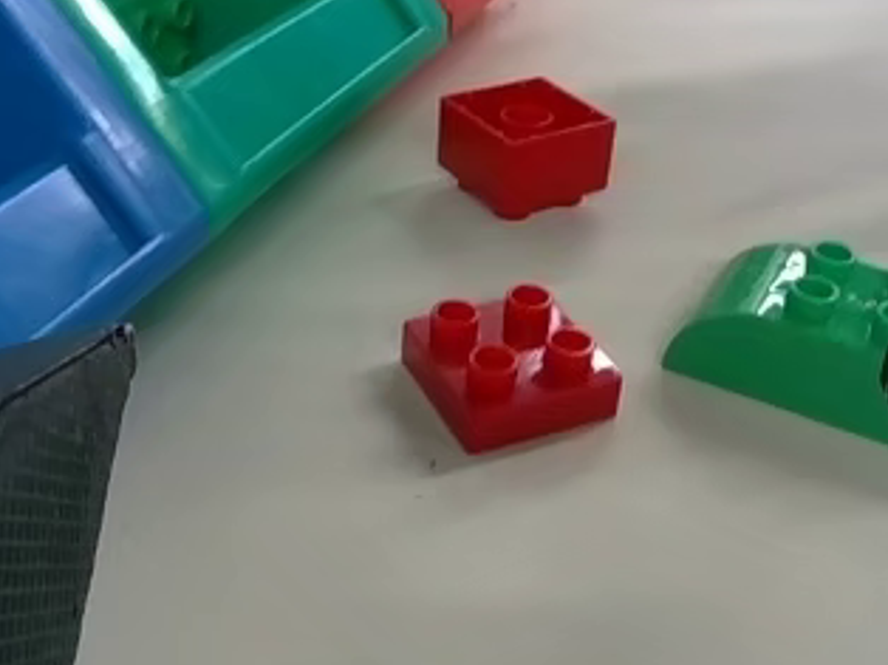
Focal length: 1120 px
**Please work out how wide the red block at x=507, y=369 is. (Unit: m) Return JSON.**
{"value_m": 0.038}

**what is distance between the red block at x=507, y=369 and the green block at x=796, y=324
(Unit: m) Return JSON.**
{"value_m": 0.062}

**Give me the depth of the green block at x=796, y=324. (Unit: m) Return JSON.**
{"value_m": 0.232}

